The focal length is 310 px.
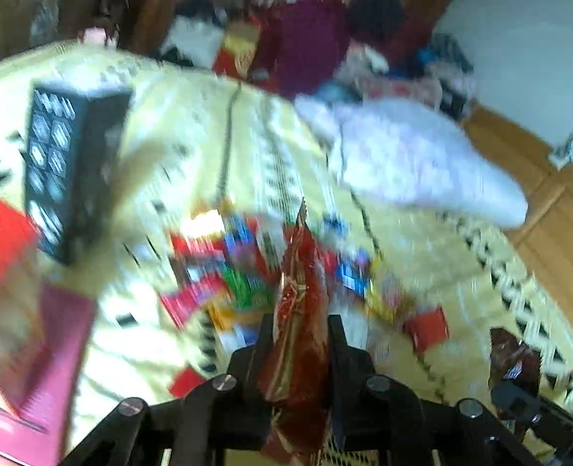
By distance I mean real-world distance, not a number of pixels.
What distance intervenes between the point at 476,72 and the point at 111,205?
6.086 ft

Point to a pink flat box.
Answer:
(6, 413)

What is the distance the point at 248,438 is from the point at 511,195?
3.751 ft

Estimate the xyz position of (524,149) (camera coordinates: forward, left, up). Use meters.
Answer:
(0.975, -1.013, 0.380)

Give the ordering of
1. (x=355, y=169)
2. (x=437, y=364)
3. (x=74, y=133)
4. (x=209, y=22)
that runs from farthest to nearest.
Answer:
(x=209, y=22) > (x=355, y=169) > (x=437, y=364) > (x=74, y=133)

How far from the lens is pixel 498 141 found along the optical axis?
1.100m

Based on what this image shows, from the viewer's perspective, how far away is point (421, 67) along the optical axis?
140.8 cm

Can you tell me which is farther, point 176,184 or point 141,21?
point 141,21

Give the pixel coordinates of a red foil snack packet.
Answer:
(300, 334)

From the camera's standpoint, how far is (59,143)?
0.207 meters

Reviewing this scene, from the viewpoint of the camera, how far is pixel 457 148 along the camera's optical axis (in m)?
0.869

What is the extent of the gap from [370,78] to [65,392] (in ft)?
5.169

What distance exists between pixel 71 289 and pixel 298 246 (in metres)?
0.271

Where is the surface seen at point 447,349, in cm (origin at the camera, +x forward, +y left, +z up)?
(44.9, -28.0, -20.0)

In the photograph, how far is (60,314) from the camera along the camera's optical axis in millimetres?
220

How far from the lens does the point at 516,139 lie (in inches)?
40.36

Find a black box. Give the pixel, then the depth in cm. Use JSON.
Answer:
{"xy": [65, 170], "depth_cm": 22.0}

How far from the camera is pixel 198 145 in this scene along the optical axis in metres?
0.608

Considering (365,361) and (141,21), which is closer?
(365,361)

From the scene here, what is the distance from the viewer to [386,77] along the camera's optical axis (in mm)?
1369
